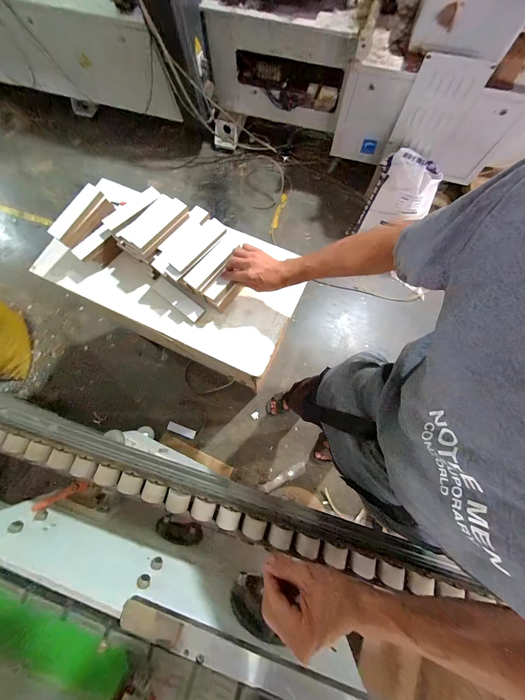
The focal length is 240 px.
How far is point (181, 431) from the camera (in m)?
1.22
